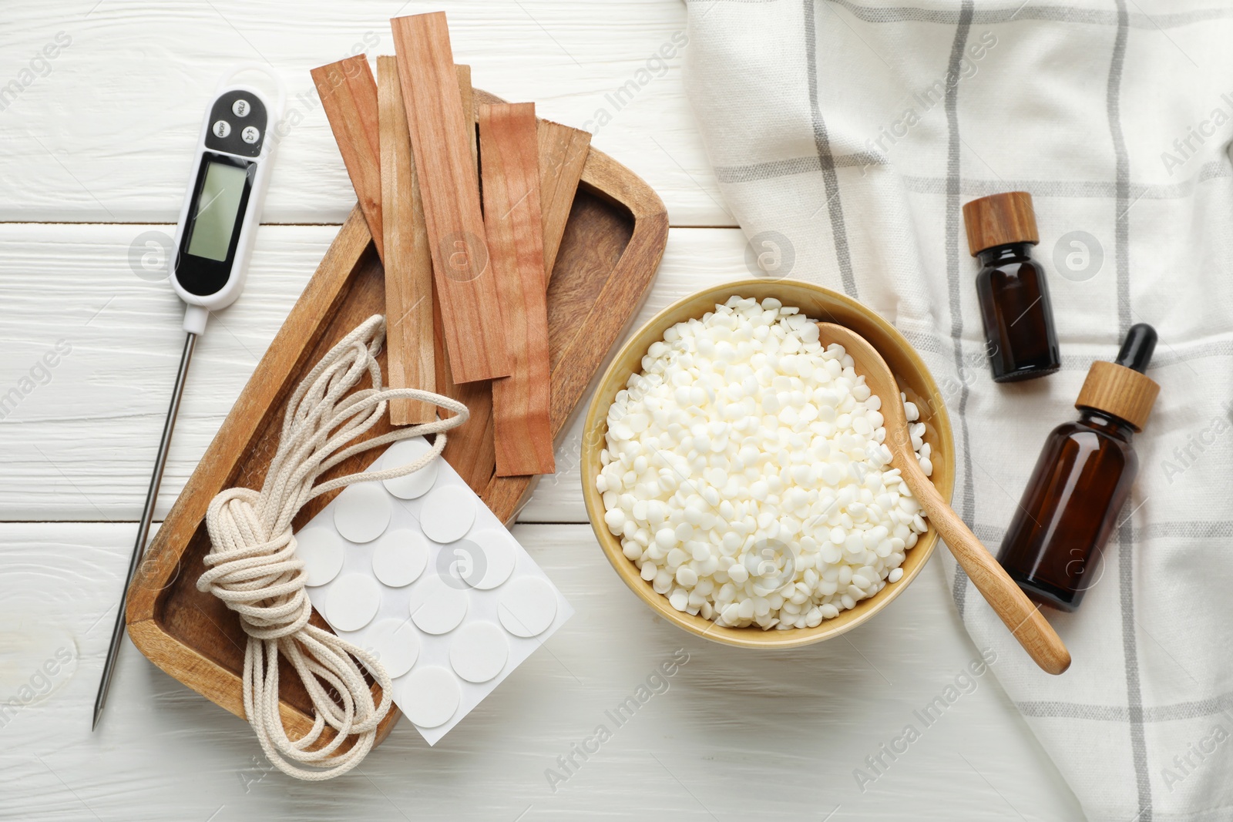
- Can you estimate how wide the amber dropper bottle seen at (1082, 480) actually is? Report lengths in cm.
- 3.3 centimeters.
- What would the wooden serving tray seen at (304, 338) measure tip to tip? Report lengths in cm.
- 24.5 centimeters.
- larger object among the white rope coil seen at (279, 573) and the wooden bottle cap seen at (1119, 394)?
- The white rope coil.
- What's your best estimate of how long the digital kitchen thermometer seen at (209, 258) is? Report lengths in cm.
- 25.8 centimeters.
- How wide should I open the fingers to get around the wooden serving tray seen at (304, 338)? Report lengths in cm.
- 10.7 centimeters.
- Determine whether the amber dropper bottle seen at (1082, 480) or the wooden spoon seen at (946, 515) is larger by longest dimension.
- The wooden spoon.
